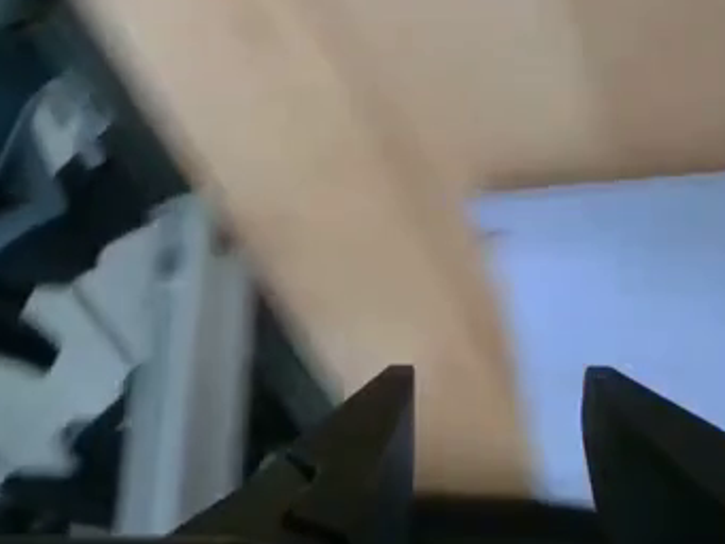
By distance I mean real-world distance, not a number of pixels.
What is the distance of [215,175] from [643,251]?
95 mm

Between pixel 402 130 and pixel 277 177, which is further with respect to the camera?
pixel 277 177

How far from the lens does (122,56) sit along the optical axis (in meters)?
0.152

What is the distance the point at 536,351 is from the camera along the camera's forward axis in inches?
5.57

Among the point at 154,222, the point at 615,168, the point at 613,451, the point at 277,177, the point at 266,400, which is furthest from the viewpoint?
the point at 266,400

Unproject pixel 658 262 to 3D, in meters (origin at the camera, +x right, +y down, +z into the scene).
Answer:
(0.052, -0.002, 0.116)

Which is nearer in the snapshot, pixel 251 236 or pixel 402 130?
pixel 402 130

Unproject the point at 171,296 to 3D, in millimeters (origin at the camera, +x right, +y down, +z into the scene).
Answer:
(-50, 6, 186)

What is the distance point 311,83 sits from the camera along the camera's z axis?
13.1cm

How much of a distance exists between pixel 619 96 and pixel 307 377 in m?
0.117

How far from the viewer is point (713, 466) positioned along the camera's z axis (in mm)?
67

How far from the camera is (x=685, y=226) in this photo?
0.361ft

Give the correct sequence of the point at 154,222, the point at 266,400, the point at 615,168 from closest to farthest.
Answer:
the point at 615,168
the point at 154,222
the point at 266,400

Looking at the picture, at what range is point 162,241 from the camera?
7.27 inches

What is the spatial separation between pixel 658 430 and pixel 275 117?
0.096 m

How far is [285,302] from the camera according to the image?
0.175 meters

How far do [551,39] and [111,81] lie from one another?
102mm

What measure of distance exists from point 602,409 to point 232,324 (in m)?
0.122

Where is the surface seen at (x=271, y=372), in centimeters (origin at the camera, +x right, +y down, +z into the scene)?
(-2.5, 2.8, 19.7)

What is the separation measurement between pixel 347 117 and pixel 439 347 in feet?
0.185

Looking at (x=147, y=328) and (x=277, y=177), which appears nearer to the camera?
(x=277, y=177)

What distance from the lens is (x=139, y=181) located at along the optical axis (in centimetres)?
17.6

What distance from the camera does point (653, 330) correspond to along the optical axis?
4.91 inches
